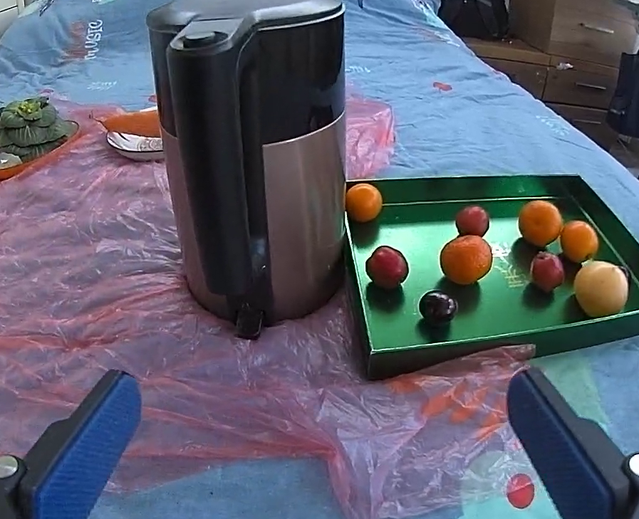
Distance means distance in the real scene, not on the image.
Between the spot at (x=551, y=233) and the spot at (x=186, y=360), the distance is 34 cm.
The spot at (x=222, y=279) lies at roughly 24 cm from the camera.
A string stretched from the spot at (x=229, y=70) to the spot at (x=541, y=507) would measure 30 cm.
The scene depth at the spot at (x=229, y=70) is 17 cm.
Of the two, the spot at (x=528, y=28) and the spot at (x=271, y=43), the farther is the spot at (x=528, y=28).
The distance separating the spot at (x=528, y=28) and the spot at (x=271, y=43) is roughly 183 cm.
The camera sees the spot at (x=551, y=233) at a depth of 38 cm.
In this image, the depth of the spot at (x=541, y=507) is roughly 21 cm.
